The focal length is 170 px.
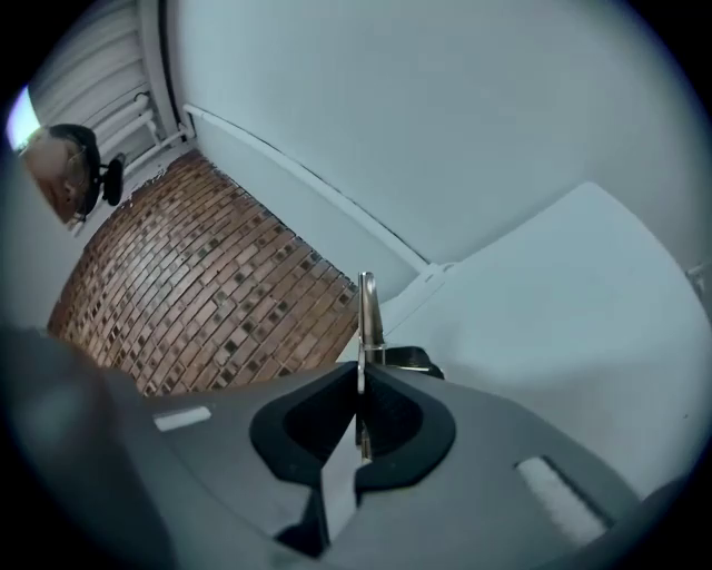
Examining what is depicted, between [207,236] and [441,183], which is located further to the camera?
[207,236]

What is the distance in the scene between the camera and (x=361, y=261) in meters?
0.631

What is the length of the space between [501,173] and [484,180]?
1.25 inches

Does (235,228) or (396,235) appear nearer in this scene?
(396,235)

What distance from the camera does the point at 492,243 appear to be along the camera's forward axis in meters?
0.290

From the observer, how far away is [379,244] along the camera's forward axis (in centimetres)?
49.7

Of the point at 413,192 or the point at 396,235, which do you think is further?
the point at 396,235

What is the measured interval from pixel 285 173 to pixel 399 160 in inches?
16.57

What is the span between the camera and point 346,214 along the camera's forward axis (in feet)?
1.586

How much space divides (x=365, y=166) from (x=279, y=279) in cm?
58.3

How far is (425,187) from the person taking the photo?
0.979ft

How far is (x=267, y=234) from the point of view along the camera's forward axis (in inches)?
29.54

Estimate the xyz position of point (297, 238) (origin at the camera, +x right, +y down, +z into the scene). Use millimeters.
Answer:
(-314, -208, 794)

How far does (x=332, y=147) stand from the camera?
340 mm

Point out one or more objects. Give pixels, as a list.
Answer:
- slab (366, 312)

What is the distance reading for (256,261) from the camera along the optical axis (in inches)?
27.38

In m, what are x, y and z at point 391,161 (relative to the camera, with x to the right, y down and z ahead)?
(0.062, -0.242, 0.298)

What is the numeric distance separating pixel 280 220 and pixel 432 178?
0.756m
